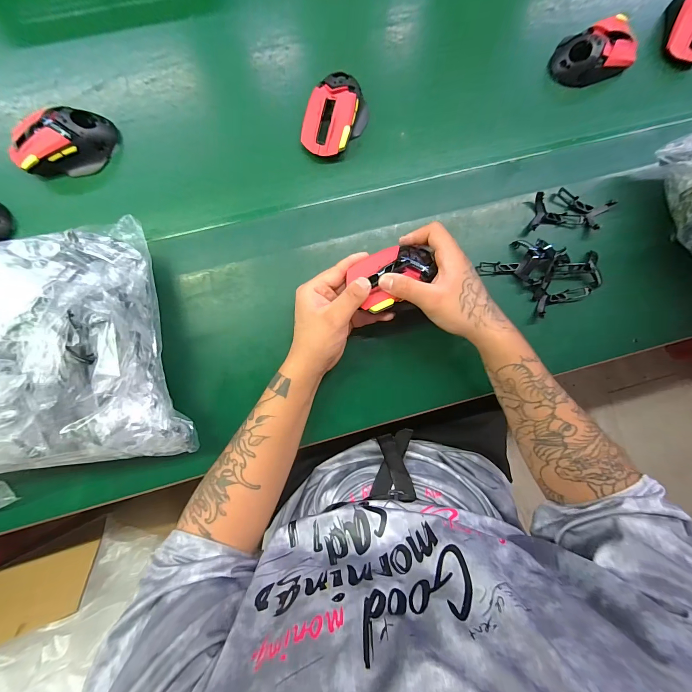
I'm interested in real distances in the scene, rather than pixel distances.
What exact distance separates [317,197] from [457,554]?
429mm

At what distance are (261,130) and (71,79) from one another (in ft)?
0.809

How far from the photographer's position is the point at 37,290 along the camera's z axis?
28.0 centimetres

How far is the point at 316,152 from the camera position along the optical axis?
41.3 cm

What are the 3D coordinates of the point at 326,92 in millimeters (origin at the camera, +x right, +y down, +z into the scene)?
(-24, -312, 396)

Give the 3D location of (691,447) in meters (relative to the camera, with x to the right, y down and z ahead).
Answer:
(1.213, 0.355, 1.128)

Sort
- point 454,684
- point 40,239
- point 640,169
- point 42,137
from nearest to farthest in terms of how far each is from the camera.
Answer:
point 454,684, point 40,239, point 42,137, point 640,169

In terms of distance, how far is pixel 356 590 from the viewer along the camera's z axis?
10.67 inches

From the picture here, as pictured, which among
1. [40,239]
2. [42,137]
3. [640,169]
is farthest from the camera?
[640,169]

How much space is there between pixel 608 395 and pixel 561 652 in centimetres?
121.8

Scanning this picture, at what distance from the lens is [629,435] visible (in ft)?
3.682

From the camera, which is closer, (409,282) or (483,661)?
(483,661)

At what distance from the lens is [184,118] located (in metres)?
0.419

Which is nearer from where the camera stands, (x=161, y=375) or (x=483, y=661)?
(x=483, y=661)

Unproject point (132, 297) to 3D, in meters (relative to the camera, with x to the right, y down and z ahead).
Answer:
(-0.225, -0.051, 0.338)

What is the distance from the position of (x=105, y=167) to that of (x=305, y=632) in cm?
55.0

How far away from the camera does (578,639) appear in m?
0.207

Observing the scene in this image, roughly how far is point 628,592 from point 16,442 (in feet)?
1.623

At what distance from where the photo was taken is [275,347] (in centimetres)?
41.1

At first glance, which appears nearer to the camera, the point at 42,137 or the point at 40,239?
the point at 40,239

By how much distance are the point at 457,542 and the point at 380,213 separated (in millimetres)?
382

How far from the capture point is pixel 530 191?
434 millimetres

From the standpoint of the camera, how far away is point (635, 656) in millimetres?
194
